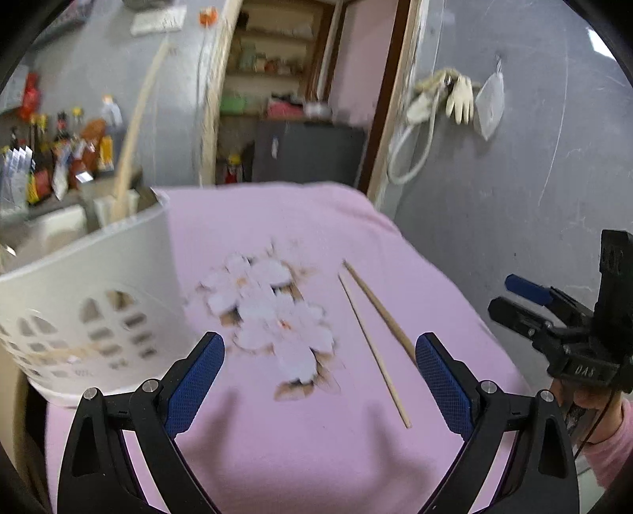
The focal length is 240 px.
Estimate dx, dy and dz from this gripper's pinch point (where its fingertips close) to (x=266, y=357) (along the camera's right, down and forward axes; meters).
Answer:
(-0.040, 0.037, 0.050)

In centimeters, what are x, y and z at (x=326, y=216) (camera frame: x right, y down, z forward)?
(1.5, -8.8, 41.5)

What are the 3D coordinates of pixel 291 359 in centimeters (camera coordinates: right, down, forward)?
(-2.1, 7.5, 18.5)

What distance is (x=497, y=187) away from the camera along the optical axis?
610 mm

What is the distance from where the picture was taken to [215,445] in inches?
4.51

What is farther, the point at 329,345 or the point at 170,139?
the point at 170,139

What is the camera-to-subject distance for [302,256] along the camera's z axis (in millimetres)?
314

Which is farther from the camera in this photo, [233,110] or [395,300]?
[233,110]

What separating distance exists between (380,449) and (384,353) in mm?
93

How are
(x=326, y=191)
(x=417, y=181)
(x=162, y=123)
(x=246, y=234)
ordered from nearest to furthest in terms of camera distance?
(x=246, y=234), (x=326, y=191), (x=162, y=123), (x=417, y=181)

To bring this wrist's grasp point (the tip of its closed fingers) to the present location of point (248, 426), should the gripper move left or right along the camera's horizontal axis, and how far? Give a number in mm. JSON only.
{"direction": "left", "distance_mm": 46}

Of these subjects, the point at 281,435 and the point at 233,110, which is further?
the point at 233,110

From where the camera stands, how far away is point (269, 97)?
5.312 feet

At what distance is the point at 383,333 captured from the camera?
22.7 cm

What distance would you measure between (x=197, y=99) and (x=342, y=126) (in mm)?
821

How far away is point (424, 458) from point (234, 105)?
206.5cm

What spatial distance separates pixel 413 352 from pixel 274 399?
0.134 m

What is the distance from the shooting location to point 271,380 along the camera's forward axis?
0.543 feet

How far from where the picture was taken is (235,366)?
16.8cm

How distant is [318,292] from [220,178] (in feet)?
5.825

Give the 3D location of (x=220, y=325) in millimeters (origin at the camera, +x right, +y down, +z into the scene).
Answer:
(-86, 51, 198)

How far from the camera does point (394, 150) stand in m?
0.887

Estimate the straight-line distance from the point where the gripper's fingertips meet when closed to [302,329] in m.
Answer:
0.089

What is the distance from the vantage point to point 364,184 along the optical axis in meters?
1.078

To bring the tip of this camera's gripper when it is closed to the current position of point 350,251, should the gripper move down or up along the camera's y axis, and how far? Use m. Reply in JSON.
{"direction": "up", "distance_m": 0.057}

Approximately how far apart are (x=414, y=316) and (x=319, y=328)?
11.0 centimetres

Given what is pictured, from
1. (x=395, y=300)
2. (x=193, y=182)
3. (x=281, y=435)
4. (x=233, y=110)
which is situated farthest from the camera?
(x=233, y=110)
